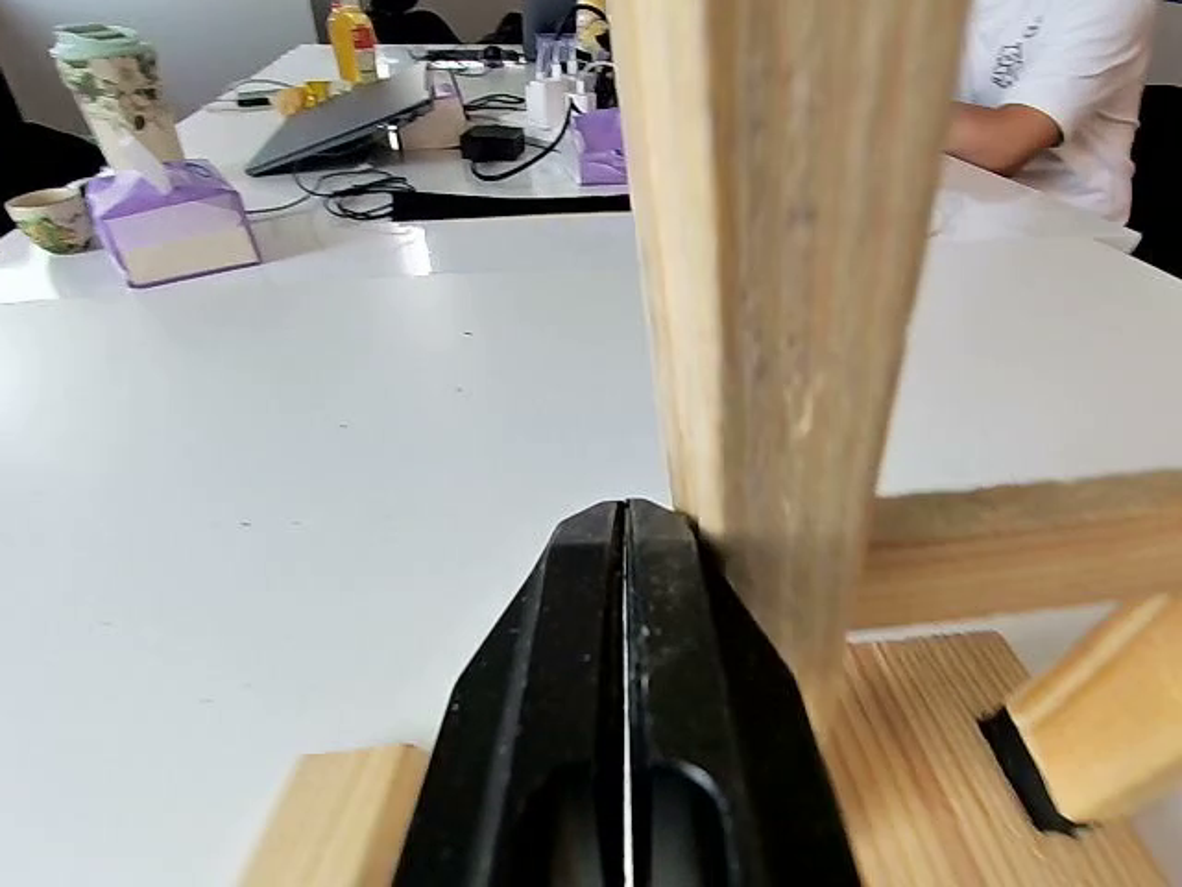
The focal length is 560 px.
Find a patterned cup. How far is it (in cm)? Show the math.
Location: (50, 217)
Endpoints: (41, 191), (59, 253)
Size in the image = √((59 − 41)² + (253 − 191)²) = 65 px
Physical size ≈ 5.7 cm
Distance = focal length × physical size / size in the image = 560 × 5.7 / 65 = 49.1 cm
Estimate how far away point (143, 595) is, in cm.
23.6
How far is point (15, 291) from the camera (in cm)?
43.5
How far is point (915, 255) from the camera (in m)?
0.07
